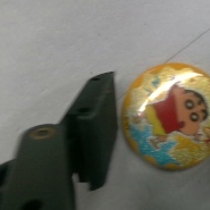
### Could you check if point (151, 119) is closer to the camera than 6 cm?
no

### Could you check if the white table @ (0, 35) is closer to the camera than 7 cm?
no

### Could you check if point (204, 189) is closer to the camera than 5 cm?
no

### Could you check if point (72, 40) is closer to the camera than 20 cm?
yes

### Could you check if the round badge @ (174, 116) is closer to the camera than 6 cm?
no

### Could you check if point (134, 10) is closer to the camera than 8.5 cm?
no

